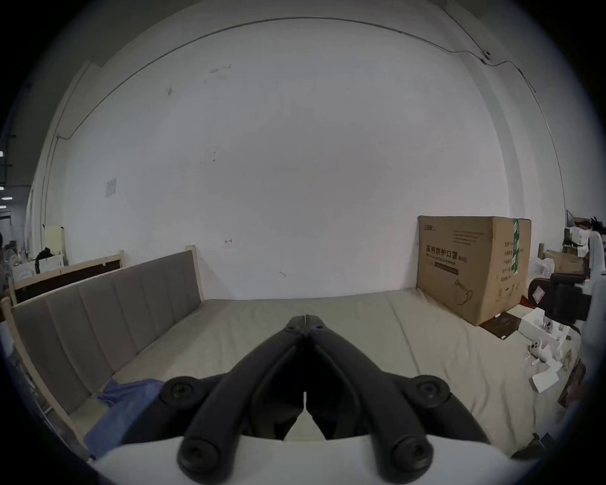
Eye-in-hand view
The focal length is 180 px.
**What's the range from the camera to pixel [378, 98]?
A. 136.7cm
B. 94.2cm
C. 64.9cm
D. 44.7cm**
B.

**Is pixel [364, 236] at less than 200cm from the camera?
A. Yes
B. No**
A.

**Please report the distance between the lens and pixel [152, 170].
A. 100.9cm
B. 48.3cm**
A.

